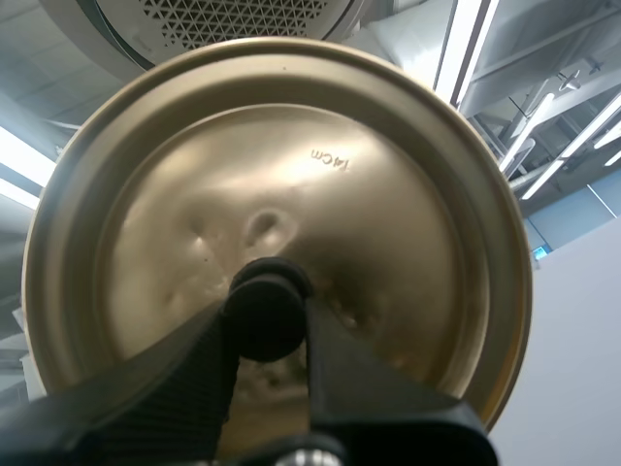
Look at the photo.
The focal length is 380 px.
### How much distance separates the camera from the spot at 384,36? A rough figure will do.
roughly 114 centimeters

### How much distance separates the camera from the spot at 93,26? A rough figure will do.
roughly 53 centimeters

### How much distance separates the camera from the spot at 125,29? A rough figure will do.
roughly 56 centimeters

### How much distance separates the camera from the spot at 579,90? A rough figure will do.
roughly 170 centimeters

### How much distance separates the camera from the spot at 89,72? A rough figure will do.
roughly 98 centimeters

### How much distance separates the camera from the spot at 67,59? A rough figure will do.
roughly 92 centimeters

